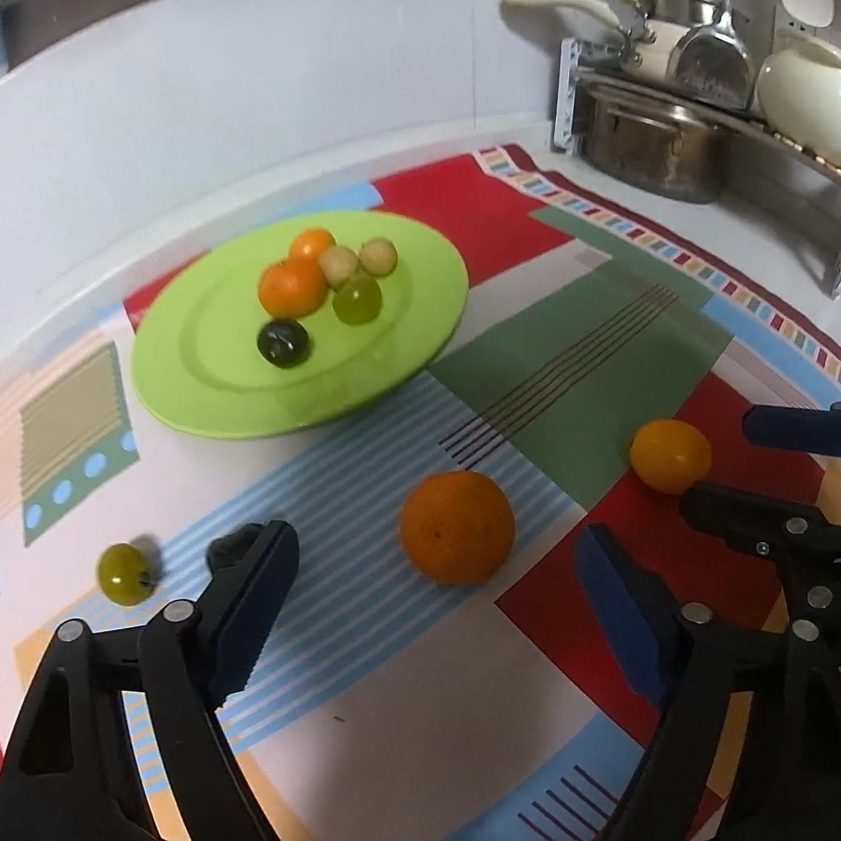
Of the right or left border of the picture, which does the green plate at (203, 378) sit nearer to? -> Left.
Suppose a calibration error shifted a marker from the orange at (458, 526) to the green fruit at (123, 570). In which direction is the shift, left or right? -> Left.
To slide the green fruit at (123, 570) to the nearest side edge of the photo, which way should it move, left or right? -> Left.
